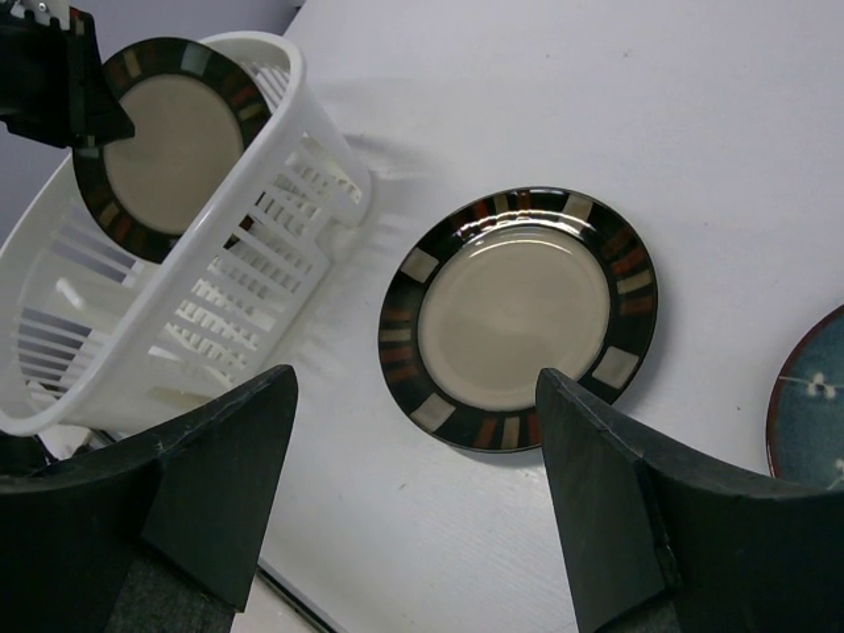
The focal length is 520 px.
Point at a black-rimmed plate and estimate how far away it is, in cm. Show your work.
Pixel: (534, 277)
Opposite edges: (390, 390), (643, 244)
Size in pixels = sqrt((643 - 390)**2 + (390 - 244)**2) = 292 px
Real size ~ 21.9 cm
Depth = focal length * real size / size in pixels = 520 * 21.9 / 292 = 39.0 cm
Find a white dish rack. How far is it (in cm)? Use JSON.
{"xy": [121, 342], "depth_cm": 38.5}
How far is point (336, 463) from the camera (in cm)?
43.6
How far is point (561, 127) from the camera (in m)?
0.482
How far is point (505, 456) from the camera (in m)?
0.375
